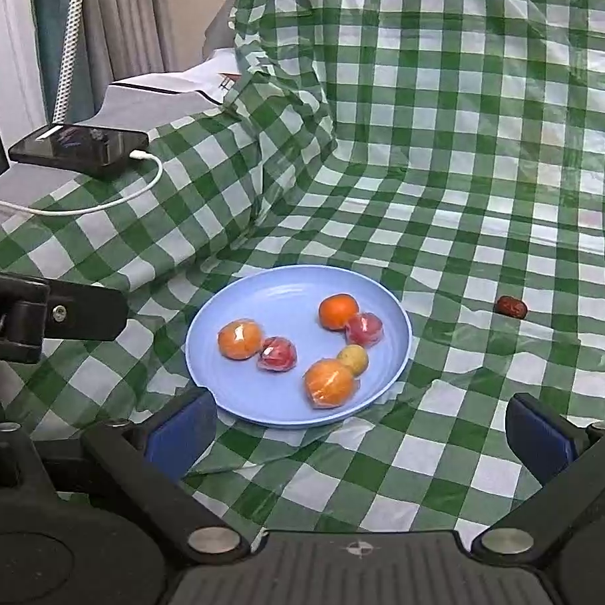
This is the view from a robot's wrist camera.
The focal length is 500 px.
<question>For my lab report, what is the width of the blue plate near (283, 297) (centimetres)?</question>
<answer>Best guess: 19.6 cm.</answer>
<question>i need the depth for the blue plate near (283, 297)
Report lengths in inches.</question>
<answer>It's roughly 19.5 in from the lens.</answer>
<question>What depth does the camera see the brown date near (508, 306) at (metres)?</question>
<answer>Its depth is about 0.476 m.</answer>
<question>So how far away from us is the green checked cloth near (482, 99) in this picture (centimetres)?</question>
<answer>The camera is 64.9 cm from the green checked cloth near (482, 99).</answer>
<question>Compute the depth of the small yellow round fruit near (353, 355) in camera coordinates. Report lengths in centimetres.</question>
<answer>Depth: 41.2 cm.</answer>
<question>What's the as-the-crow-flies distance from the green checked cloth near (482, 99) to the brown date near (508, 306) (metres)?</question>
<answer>About 0.326 m apart.</answer>
